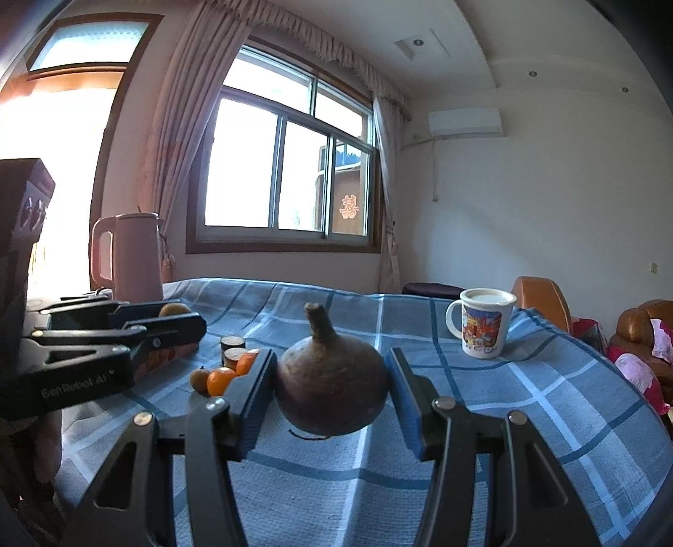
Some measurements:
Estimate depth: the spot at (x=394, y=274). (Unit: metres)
Roughly 2.552 m

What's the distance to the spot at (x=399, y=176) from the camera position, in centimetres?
Roughly 254.8 cm

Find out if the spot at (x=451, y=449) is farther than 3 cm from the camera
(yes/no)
Yes

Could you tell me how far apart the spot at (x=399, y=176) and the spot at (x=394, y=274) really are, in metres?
Roughly 1.084 m

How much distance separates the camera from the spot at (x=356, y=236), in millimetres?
Roughly 2377 mm

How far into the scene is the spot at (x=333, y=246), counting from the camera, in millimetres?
Roughly 2072 mm

